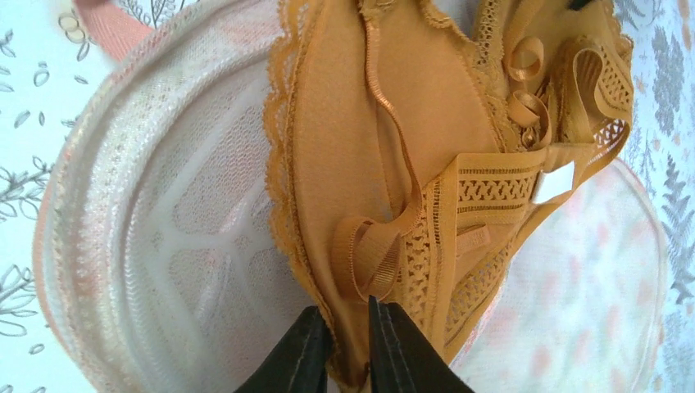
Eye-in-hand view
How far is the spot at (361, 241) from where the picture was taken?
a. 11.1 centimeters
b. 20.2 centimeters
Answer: a
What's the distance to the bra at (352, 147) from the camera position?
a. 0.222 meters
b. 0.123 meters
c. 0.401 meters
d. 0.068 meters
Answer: b
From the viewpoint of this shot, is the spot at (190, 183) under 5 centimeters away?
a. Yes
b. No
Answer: b
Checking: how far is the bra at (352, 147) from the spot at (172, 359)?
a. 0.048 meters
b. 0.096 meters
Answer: b
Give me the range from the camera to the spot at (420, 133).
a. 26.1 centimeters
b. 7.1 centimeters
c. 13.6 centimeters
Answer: c
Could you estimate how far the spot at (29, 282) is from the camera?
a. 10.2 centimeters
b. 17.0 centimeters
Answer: a
